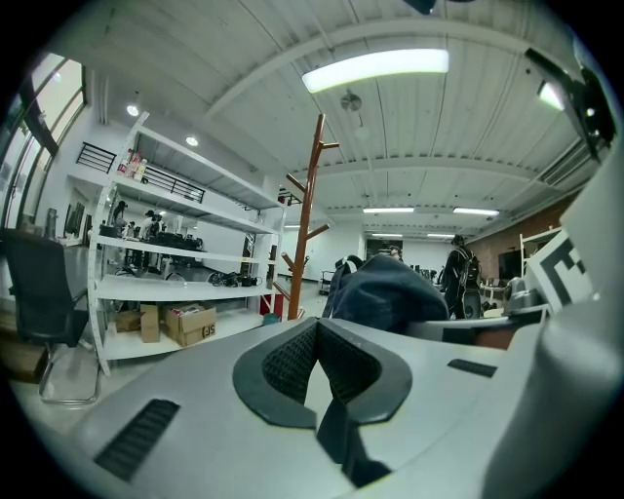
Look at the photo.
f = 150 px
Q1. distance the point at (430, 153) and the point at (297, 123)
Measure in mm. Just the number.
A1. 2056

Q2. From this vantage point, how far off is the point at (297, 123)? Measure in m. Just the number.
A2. 1.671

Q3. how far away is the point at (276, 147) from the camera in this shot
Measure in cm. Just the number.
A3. 219.8

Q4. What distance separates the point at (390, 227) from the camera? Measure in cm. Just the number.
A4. 500.8

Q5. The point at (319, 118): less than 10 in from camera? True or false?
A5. false

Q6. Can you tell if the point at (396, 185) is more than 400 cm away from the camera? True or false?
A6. false

